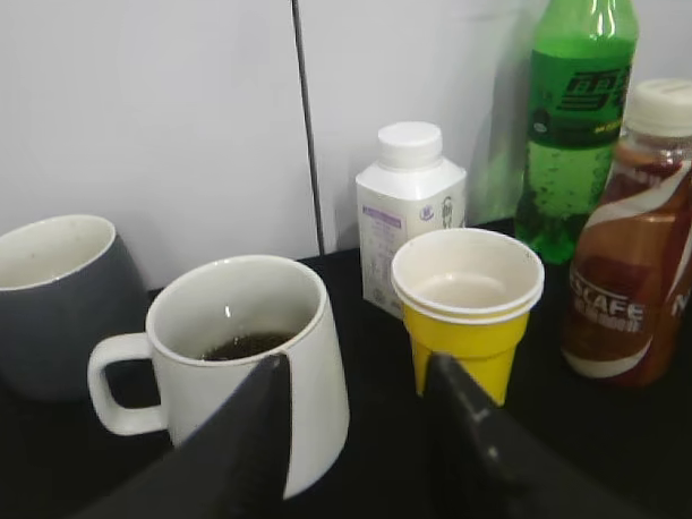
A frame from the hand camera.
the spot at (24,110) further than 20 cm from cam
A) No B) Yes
B)

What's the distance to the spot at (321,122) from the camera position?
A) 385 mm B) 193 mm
A)

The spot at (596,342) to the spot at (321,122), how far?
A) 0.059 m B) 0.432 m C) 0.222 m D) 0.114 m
C)

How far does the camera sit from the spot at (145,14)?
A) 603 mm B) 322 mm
B)

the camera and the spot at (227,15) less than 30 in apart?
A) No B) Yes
B)

